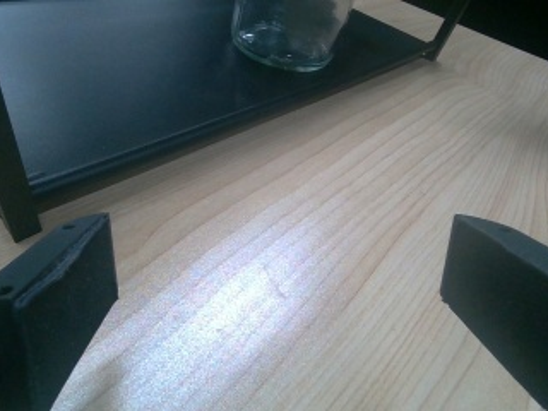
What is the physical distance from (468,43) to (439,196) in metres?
0.309

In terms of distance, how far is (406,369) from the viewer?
0.135m

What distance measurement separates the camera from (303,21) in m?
0.236

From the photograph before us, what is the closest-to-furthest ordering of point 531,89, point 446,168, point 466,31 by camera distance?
point 446,168, point 531,89, point 466,31

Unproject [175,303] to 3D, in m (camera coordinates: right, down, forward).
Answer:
(-0.035, 0.035, 0.131)

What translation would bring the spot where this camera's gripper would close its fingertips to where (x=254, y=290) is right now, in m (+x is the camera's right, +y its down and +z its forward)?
(-0.009, 0.025, 0.029)

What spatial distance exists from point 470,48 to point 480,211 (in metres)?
0.289

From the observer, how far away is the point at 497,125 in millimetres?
296

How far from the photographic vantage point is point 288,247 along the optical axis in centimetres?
16.3

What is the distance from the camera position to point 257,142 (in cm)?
21.1

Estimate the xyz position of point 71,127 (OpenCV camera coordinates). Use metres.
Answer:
(-0.094, -0.036, 0.165)

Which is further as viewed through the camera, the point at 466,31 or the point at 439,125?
the point at 466,31

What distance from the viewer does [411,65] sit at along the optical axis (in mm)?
349

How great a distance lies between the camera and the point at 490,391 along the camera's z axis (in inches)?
5.38

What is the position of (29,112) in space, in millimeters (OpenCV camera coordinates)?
(-114, -44, 165)

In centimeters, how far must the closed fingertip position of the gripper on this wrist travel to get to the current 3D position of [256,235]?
5.0

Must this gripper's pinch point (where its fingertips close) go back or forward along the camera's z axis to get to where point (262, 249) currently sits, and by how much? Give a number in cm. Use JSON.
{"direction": "forward", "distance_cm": 4.4}

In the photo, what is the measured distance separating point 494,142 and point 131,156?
249 mm

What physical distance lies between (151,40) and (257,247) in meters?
0.172

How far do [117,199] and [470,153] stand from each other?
0.737 feet

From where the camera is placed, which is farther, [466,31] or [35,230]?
[466,31]

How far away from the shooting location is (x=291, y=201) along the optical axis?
0.184 meters

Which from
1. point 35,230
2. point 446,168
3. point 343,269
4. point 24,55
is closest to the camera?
point 35,230

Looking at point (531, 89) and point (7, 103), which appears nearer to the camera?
point (7, 103)

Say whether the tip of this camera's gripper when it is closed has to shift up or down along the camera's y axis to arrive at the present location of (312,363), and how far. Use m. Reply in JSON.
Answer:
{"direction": "down", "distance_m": 0.047}

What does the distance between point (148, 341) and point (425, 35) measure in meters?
0.443

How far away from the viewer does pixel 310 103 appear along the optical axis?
10.07 inches
